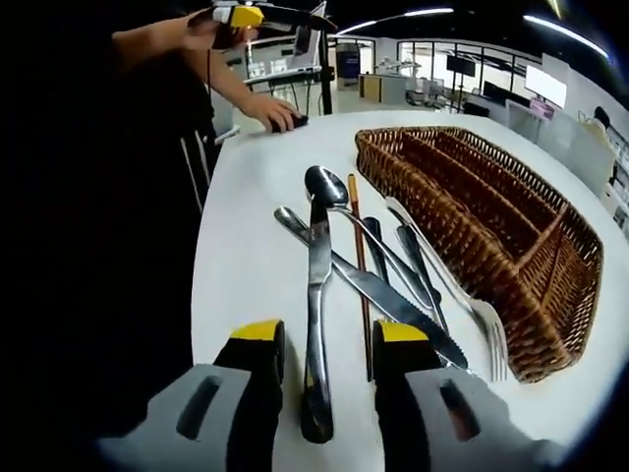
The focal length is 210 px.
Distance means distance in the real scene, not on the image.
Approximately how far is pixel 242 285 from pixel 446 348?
0.528 ft

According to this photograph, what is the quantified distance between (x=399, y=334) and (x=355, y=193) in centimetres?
18.1

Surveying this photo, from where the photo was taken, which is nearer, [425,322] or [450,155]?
[425,322]

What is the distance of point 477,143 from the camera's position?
294 mm

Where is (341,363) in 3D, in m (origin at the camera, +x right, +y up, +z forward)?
(0.010, -0.084, 0.110)

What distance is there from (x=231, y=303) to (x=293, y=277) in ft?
0.178

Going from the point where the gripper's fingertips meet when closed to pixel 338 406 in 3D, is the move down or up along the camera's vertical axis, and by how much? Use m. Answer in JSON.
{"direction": "down", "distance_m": 0.048}

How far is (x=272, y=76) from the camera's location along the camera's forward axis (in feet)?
1.524

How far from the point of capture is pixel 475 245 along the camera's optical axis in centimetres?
12.2

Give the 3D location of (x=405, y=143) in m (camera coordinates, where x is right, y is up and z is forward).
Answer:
(0.123, 0.134, 0.285)

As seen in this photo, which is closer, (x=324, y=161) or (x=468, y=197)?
(x=468, y=197)

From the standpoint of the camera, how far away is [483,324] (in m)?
0.116

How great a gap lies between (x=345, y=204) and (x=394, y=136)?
160mm

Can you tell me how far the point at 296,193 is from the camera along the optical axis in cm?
25.2

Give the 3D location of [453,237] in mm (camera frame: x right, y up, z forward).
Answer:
(102, -6, 144)

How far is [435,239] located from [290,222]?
0.141 m

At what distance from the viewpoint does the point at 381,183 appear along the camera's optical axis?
0.234m

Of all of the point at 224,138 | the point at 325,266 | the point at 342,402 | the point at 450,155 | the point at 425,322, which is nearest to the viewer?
the point at 342,402

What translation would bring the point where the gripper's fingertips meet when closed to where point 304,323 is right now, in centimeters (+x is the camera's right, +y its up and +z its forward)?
(-2.6, -0.9, 0.5)

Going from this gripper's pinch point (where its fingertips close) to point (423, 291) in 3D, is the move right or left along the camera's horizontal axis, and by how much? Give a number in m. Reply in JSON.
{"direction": "right", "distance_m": 0.066}

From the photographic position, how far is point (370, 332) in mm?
126

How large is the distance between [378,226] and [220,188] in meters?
0.233

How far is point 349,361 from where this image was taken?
11.1 centimetres

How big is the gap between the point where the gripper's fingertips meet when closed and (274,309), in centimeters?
5.0

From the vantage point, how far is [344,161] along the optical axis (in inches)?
12.28

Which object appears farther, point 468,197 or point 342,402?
point 468,197

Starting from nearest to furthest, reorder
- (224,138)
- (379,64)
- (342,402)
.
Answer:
(342,402) < (224,138) < (379,64)
